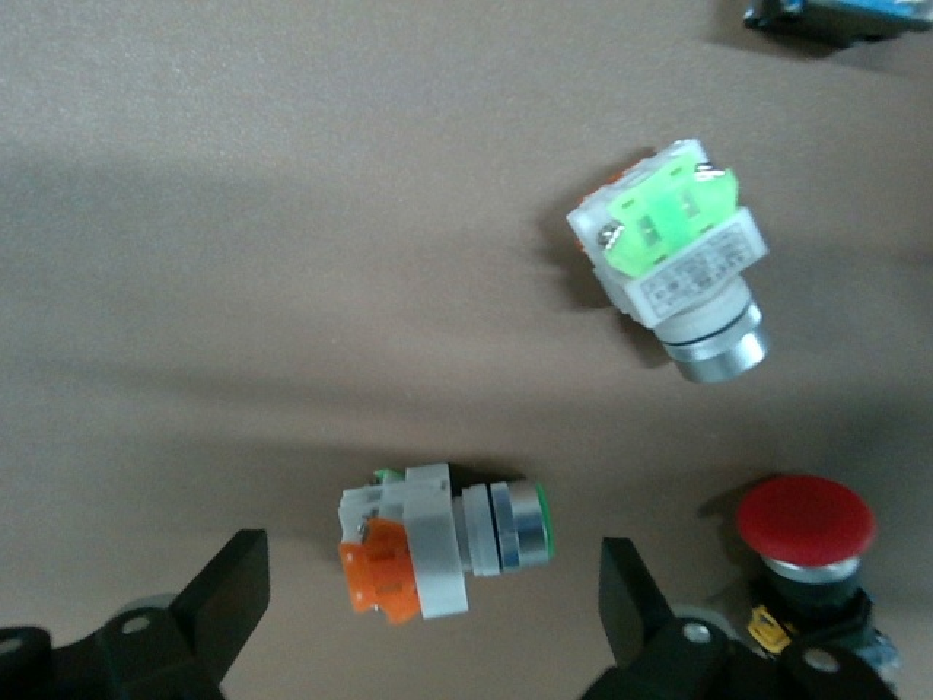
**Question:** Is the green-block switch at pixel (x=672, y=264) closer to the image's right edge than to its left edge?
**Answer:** yes

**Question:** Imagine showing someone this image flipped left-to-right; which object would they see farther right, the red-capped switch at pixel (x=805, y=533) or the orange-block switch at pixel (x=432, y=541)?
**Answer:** the orange-block switch

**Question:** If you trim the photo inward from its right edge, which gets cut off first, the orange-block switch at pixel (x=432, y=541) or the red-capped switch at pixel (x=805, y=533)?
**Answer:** the red-capped switch

